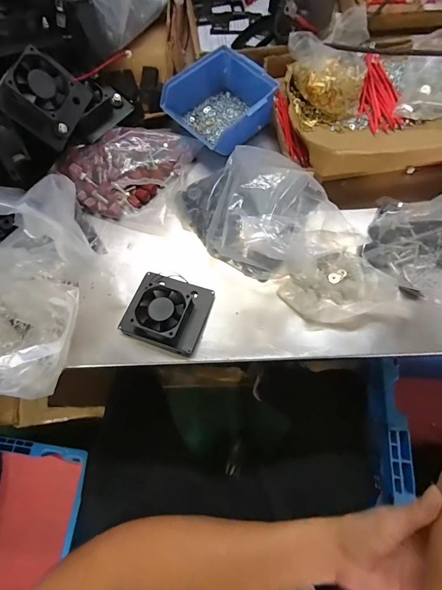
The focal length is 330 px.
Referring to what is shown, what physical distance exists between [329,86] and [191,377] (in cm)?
83.9

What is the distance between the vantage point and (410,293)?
432mm

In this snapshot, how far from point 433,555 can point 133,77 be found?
677 mm

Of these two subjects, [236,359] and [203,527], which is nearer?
[203,527]

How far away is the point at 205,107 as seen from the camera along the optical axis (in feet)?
1.755

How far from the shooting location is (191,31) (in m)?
0.590

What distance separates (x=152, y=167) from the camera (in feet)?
1.610

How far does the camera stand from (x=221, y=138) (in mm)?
457

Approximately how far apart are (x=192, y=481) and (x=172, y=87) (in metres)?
0.680

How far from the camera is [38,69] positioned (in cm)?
39.8

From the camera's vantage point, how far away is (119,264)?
0.458 metres

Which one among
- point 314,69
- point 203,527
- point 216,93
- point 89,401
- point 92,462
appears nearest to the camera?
point 203,527

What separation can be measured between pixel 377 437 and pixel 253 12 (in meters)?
0.816

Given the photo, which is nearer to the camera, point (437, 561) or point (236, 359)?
point (437, 561)

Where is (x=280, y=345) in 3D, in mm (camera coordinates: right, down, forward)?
(73, 62, 408)

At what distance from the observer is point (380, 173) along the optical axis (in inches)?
18.83

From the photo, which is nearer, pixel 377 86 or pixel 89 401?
pixel 377 86

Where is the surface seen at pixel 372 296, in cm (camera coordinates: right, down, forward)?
(18.4, 0.2, 40.4)

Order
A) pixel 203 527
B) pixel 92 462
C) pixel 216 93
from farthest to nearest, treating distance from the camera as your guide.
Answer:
pixel 92 462, pixel 216 93, pixel 203 527

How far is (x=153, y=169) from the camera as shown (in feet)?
1.609

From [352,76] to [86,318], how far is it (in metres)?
0.508

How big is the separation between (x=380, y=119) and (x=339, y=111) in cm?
6.1

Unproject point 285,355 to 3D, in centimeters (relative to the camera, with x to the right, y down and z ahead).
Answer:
(7.8, 7.4, 40.4)
